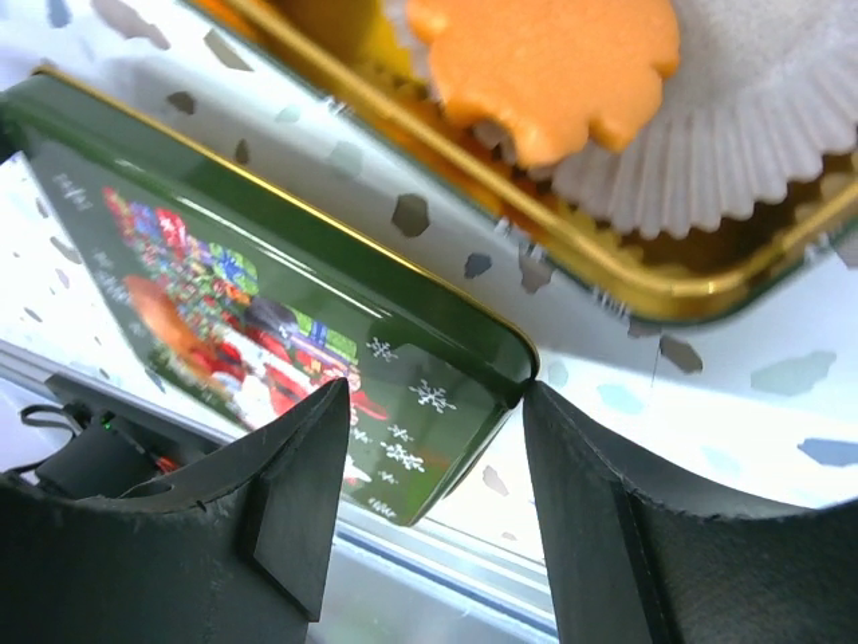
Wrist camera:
<question>Where is the orange cookie @ (551, 62) left-right relative to the gripper fingers, and how far?</question>
<answer>The lateral offset of the orange cookie @ (551, 62) from the gripper fingertips is 1.9 cm right.</answer>
<question>Give me the depth of the orange cookie @ (551, 62).</question>
<answer>The orange cookie @ (551, 62) lies at roughly 8.0 cm from the camera.</answer>
